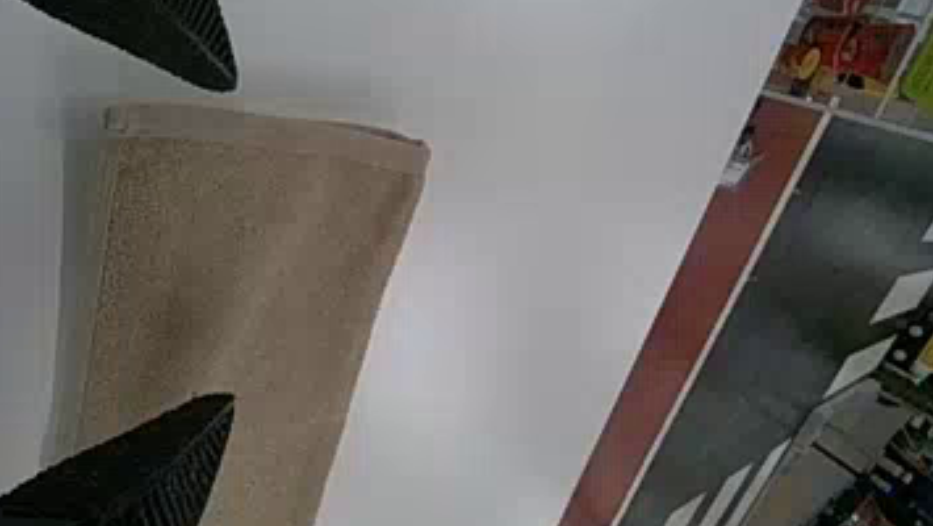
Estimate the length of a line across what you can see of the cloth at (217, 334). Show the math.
Physical size ≈ 15.4 cm
Endpoints: (93, 320), (365, 352)
Apparent size = √((365 - 93)² + (352 - 320)²) = 274 px
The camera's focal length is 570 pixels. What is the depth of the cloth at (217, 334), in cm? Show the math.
Distance from the camera = focal length · physical size / apparent size = 570 · 15.4 / 274 = 32.0 cm
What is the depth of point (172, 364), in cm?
30.5
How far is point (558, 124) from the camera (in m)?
0.423
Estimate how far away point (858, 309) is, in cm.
500.0
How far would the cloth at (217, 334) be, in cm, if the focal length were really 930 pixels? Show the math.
Distance from the camera = focal length · physical size / apparent size = 930 · 15.4 / 274 = 52.3 cm
